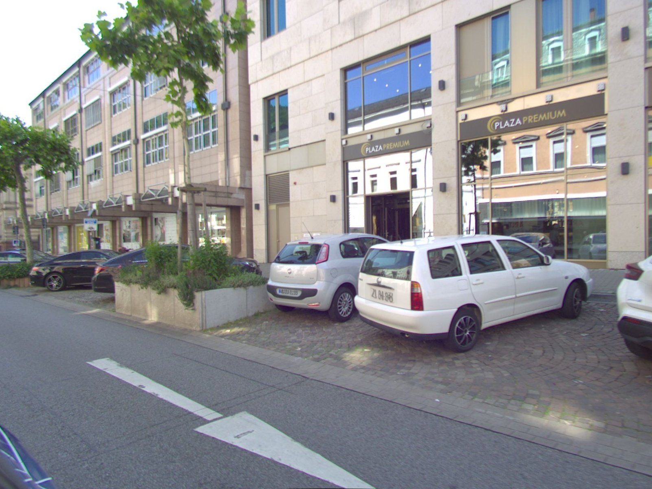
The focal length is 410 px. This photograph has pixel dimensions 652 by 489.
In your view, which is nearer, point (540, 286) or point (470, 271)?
point (470, 271)

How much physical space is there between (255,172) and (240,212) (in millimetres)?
2941

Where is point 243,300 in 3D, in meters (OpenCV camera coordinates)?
(-1.58, 1.06, 7.87)

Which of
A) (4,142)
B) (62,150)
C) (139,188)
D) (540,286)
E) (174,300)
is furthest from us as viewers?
(139,188)

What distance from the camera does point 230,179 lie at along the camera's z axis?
2114 centimetres

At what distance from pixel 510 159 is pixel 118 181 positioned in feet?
104

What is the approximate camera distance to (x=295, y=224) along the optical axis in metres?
18.4

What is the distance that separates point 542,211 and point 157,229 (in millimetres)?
30372

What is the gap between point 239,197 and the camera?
2068 centimetres

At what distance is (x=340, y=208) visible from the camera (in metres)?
16.5

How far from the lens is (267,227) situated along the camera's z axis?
19.9m

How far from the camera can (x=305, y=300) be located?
692 centimetres

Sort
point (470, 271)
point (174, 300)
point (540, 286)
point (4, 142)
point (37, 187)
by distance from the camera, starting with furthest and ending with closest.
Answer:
point (37, 187)
point (4, 142)
point (174, 300)
point (540, 286)
point (470, 271)

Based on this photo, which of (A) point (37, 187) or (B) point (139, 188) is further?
(A) point (37, 187)

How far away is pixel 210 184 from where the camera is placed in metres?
22.4

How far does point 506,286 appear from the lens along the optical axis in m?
5.50

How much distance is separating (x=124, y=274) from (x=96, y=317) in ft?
4.35

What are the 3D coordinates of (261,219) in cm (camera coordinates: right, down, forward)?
(-317, -117, 1991)

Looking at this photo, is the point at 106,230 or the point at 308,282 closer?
the point at 308,282

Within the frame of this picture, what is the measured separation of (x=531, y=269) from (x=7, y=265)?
2449cm

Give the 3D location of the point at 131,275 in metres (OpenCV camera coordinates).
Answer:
(-4.46, 0.69, 9.42)

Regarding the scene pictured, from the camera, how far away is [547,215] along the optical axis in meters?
32.6

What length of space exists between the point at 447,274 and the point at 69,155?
19.5m
